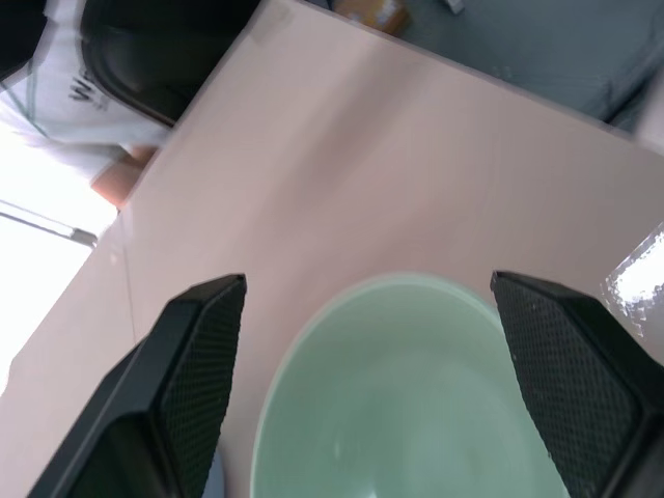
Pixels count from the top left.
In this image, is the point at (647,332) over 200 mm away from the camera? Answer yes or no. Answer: No
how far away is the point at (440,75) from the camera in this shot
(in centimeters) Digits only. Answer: 29.2
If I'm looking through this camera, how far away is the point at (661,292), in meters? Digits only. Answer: 0.156
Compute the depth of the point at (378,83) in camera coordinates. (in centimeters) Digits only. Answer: 33.8
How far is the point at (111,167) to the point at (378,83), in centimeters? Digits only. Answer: 71.6
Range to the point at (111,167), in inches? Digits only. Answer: 33.5
